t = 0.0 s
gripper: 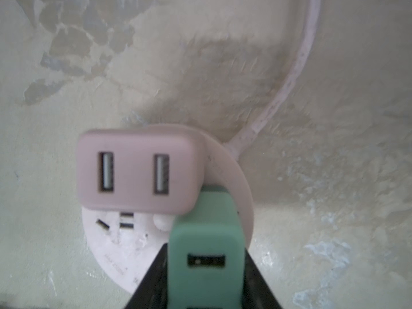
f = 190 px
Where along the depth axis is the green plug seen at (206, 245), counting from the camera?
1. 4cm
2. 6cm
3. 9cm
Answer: 2
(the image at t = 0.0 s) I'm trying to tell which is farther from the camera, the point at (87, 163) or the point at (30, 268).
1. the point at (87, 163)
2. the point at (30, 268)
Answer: 2
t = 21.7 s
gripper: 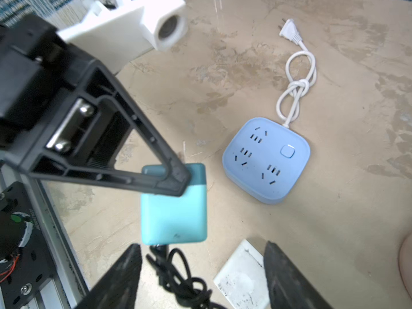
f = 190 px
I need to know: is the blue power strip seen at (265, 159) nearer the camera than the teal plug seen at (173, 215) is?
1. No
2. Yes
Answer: 1
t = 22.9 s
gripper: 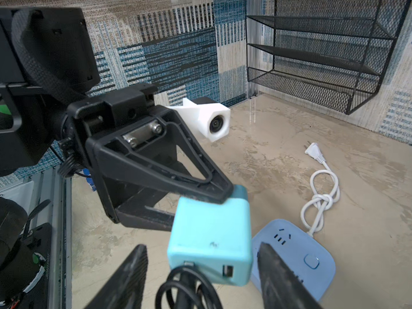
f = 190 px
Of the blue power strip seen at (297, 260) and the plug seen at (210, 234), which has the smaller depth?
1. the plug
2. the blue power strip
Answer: 1
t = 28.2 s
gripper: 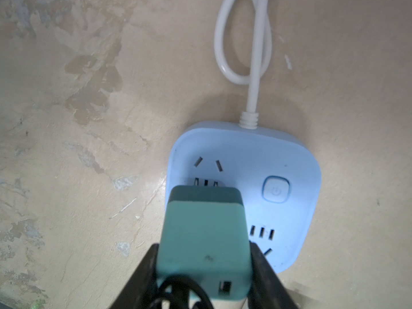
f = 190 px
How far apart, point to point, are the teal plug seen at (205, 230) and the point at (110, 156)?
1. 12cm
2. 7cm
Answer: 1
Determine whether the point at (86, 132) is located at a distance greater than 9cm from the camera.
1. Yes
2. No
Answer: 1
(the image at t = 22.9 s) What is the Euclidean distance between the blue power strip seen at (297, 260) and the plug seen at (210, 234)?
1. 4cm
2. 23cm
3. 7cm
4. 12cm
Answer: 2
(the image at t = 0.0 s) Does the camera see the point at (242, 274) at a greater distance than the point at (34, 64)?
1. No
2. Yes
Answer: 1
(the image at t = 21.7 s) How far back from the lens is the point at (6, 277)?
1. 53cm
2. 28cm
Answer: 2
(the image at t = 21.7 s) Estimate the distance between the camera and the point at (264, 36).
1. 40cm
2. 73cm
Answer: 1
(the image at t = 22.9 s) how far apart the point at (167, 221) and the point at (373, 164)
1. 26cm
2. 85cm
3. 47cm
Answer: 3
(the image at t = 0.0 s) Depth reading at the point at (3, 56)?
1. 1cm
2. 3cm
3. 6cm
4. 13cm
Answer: 4
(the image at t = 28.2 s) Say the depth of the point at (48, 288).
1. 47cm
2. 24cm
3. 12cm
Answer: 2
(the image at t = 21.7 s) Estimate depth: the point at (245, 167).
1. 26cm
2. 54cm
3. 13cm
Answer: 1
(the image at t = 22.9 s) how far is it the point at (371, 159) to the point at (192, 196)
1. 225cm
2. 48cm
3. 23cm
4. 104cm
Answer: 2
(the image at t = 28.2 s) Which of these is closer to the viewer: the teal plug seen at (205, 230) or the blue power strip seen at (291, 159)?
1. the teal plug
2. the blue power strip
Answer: 1
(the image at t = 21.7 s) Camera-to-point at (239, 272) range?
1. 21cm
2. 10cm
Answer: 1
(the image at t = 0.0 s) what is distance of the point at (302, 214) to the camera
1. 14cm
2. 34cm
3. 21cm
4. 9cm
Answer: 1
